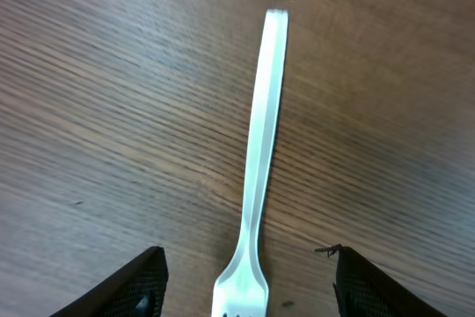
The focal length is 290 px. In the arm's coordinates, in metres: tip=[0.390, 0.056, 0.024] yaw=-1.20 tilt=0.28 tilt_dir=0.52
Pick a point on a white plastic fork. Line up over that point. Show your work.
White plastic fork: pixel (241, 285)
Spot straight below the gripper: (254, 218)
Error right in the picture ≈ -0.005 m
Error up in the picture ≈ -0.033 m
Picture right, in the arm's axes = (cos(yaw), sin(yaw)) = (cos(-1.20), sin(-1.20)) = (0.362, -0.932)
Picture up, in the arm's axes = (-sin(yaw), cos(yaw)) = (0.932, 0.362)
Move = error right × picture right + error up × picture up = -0.005 × (0.362, -0.932) + (-0.033) × (0.932, 0.362) = (-0.033, -0.007) m
Target = tip + move = (0.390, 0.056) + (-0.033, -0.007) = (0.357, 0.049) m
Length of the move = √((-0.033)² + (-0.007)²) = 0.034 m
Lined up to begin with (within 0.02 m)? 0.034 ≥ 0.02, so no
